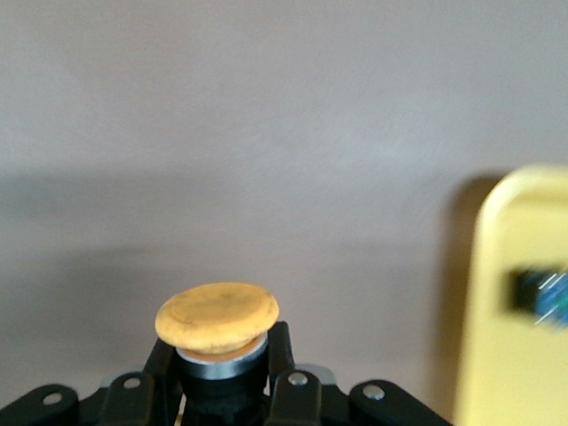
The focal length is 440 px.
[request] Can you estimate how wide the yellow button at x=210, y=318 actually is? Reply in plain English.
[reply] About 3.8 cm, judging by the image.
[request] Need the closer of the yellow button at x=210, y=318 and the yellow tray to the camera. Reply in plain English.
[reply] It's the yellow button.
